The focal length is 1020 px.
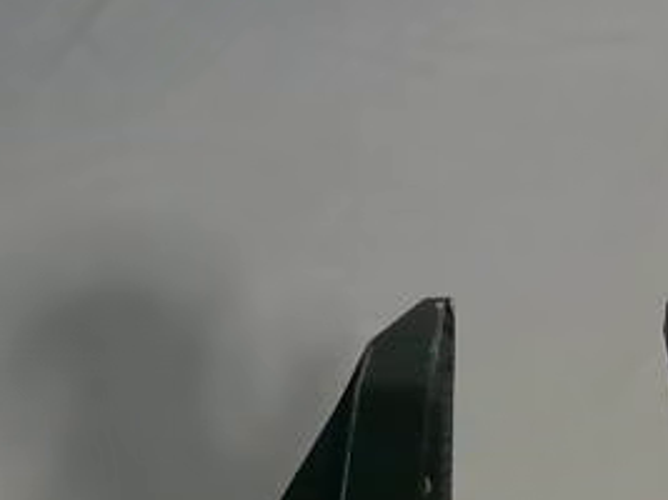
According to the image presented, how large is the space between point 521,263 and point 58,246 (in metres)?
0.167

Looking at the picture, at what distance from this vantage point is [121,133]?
0.405m

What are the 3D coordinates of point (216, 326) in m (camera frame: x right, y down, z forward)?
(-0.039, 0.026, 0.362)

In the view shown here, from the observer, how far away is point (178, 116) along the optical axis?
1.337 ft

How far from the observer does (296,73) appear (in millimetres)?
412

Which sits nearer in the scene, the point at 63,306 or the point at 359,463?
the point at 359,463

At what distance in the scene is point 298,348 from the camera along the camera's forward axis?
1.163 ft

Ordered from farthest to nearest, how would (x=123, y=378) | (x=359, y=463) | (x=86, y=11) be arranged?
(x=86, y=11) > (x=123, y=378) > (x=359, y=463)

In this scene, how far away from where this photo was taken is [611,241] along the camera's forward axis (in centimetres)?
36.2

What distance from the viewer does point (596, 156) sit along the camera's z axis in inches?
15.00

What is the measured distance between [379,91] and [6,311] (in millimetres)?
158

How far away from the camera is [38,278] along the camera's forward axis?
379 millimetres

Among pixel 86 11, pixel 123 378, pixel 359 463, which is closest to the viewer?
pixel 359 463

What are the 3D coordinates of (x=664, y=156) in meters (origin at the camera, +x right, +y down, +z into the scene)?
(0.127, -0.036, 0.378)

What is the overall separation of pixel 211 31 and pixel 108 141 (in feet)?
0.209

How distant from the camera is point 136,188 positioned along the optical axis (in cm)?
39.3

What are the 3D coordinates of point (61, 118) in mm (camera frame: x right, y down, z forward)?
(-104, -51, 412)

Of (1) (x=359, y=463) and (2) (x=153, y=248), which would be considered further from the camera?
(2) (x=153, y=248)

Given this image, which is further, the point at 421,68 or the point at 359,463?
the point at 421,68

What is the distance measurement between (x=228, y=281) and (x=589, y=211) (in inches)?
5.23

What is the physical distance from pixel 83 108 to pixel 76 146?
1.8cm

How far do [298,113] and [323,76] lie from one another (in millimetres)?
20

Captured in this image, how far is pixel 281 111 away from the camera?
403mm
